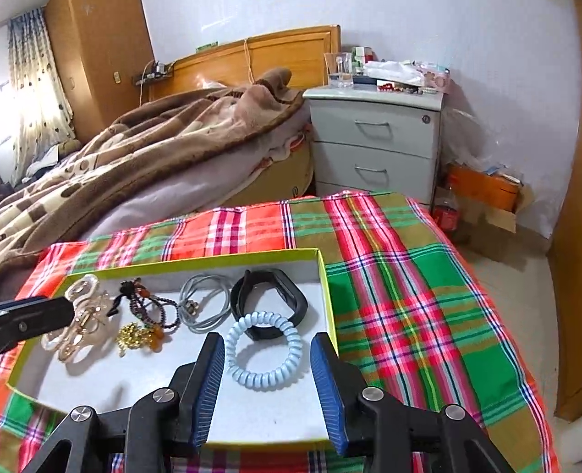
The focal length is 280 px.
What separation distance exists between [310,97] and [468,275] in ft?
2.332

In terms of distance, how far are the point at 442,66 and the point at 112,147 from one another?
4.183 feet

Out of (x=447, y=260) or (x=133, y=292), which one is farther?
(x=447, y=260)

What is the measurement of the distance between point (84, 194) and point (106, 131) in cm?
87.8

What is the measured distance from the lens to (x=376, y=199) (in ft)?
1.146

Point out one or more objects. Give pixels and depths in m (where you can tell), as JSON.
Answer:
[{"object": "gold chain", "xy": [134, 335]}, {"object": "black wristband", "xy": [270, 295], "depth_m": 0.234}, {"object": "dark bead bracelet", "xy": [153, 305]}, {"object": "pale blue spiral tie", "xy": [265, 360]}]

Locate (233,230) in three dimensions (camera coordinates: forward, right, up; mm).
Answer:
(307, -63, 7)

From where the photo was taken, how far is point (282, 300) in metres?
0.227

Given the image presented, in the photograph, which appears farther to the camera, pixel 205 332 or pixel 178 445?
pixel 205 332

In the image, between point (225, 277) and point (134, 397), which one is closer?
point (134, 397)

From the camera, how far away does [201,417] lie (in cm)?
6.8

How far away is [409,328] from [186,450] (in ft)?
0.590

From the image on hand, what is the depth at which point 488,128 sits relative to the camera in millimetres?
834

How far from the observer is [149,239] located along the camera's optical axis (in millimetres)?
316

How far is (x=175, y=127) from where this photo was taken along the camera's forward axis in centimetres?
96.9

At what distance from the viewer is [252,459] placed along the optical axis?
0.415 ft

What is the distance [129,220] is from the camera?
50.2 centimetres

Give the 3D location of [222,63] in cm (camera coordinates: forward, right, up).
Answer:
(130.0, -34.0, 96.0)
